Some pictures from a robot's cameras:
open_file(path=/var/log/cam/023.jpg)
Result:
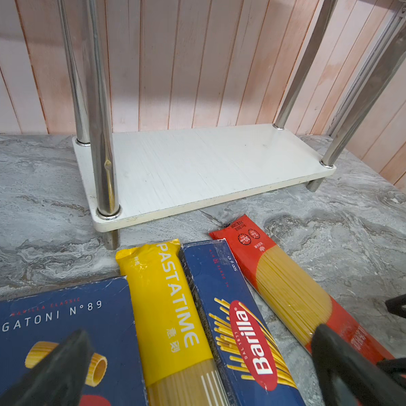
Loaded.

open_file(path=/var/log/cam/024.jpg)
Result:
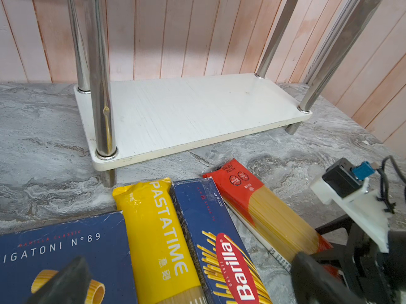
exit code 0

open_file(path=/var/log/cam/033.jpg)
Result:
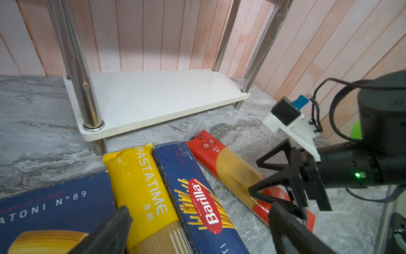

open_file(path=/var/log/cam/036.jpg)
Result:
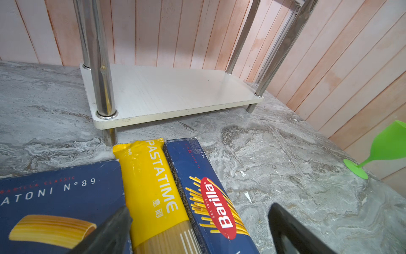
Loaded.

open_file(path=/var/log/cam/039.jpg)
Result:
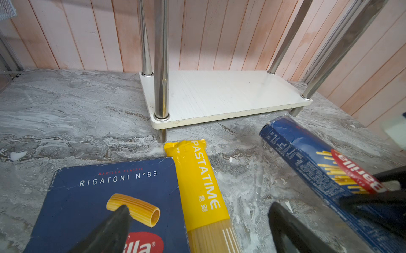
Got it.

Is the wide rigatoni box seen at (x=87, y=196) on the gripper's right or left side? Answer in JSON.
{"result": "left"}
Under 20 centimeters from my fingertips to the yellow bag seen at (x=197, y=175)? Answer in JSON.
{"result": true}
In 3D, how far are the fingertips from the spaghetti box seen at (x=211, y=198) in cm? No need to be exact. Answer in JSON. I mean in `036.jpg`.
{"result_cm": 12}
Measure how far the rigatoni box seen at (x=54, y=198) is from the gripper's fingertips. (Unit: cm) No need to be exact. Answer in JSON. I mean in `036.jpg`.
{"result_cm": 14}
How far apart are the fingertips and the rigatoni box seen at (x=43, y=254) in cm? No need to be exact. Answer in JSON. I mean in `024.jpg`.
{"result_cm": 17}
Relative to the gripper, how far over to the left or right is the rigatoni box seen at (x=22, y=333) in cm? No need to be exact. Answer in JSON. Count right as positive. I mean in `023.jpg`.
{"right_cm": -14}
